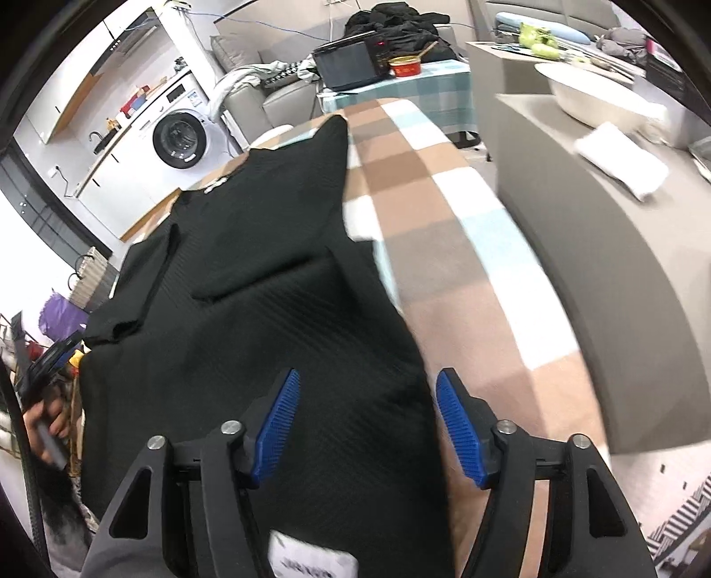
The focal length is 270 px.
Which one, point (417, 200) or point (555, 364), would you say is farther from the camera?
point (417, 200)

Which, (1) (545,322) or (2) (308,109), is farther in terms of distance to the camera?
(2) (308,109)

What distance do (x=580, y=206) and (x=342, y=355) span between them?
22.6 centimetres

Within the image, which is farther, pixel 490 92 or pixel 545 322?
pixel 490 92

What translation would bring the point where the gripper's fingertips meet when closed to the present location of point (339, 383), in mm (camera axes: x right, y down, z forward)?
(-16, 8, 22)

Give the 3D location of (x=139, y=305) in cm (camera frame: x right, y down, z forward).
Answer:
(-32.5, -0.1, 29.0)

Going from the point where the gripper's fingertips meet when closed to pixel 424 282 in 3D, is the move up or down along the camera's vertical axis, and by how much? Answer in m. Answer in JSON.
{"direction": "up", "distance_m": 0.053}

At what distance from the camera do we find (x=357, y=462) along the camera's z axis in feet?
0.424

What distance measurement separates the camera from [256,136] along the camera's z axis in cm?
151.7

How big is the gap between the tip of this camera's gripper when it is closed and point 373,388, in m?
0.018

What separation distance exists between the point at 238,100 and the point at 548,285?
1941 mm

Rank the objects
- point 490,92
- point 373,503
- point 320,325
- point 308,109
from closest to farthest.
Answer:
point 373,503
point 320,325
point 490,92
point 308,109

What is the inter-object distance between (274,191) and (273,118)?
5.361 feet

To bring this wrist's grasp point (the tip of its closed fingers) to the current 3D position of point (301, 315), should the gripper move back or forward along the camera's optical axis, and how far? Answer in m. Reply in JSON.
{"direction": "forward", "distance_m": 0.052}

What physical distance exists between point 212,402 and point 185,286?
0.532 ft

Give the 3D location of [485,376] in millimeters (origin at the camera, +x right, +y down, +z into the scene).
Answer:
(72, 43, 149)

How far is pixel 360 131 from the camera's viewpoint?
0.352m

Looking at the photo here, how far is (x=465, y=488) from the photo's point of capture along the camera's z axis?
0.394ft

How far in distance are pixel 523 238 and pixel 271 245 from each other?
0.224m

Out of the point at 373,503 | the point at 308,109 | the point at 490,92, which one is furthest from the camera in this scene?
the point at 308,109

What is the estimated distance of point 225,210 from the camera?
1.079 feet

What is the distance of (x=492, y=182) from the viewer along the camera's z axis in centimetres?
84.5

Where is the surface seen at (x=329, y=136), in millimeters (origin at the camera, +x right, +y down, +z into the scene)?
(-48, -220, 303)

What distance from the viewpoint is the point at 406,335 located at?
0.159m

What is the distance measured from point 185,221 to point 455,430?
48.9cm

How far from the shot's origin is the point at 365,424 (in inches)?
5.36

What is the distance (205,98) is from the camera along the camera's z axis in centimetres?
126.0
